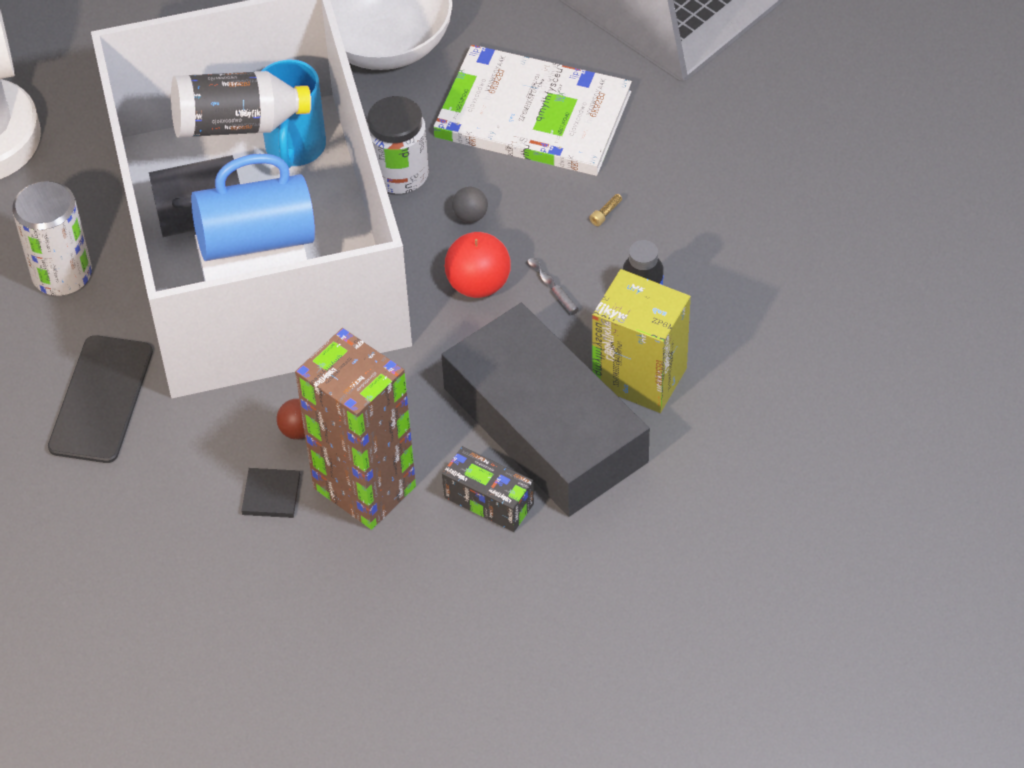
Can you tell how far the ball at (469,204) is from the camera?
2.80m
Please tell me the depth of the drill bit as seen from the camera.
2.77m
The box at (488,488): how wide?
0.06m
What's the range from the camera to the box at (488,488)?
2.57m
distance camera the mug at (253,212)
2.64m
